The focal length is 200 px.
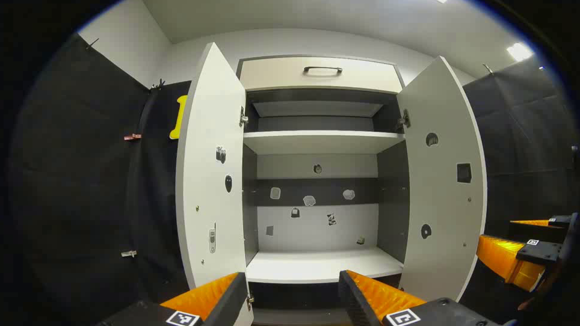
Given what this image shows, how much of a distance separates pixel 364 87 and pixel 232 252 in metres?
0.619

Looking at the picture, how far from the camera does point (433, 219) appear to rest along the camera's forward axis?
0.327 meters

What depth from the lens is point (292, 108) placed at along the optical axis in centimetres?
70.0

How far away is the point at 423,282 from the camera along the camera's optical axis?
29.1 cm

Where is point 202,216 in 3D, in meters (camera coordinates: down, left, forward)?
(0.095, 0.143, 0.277)

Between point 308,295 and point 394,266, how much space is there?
354 mm

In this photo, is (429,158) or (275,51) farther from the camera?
(275,51)

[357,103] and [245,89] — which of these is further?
[357,103]

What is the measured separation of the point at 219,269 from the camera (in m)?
0.298

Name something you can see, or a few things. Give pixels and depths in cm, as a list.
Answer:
- dark handle (322, 68): 53.3 cm

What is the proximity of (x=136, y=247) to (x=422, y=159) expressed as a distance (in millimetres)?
1300

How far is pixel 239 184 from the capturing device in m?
0.472

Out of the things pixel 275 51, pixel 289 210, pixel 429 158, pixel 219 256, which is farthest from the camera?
pixel 275 51

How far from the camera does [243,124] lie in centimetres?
52.7

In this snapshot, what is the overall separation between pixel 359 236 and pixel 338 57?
762 millimetres

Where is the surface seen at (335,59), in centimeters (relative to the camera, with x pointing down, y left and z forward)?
(-39.4, -14.5, 53.9)

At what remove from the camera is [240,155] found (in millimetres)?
494

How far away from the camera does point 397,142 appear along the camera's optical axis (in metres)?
0.534
